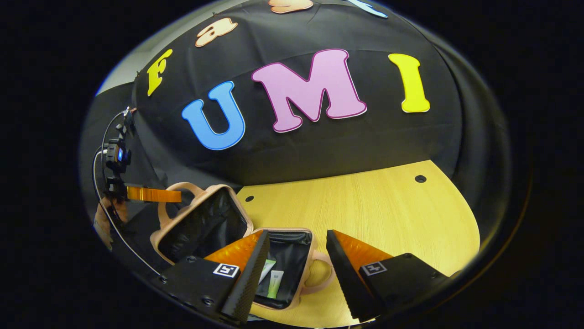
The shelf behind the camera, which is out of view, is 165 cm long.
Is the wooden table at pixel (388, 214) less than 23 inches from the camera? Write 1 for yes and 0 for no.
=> 1
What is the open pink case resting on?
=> The wooden table.
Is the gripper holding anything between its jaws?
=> No, the jaws are open with nothing gripped between them.
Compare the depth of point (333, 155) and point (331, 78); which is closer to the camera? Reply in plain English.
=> That would be point (331, 78).
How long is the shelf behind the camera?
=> 165 cm.
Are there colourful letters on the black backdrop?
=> Yes, there are.
